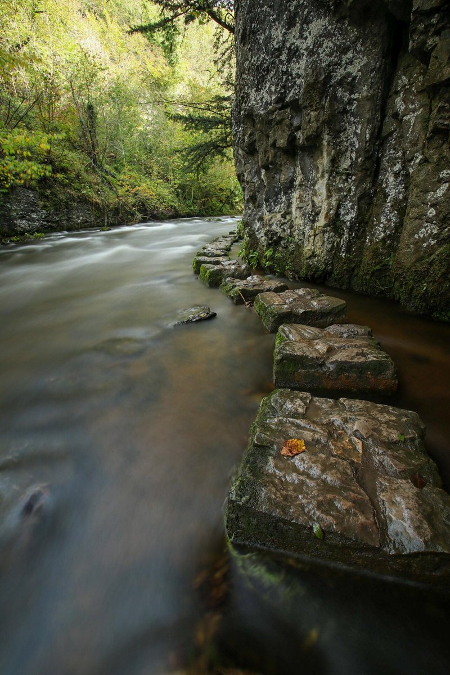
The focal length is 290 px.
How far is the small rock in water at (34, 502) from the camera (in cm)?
167.7
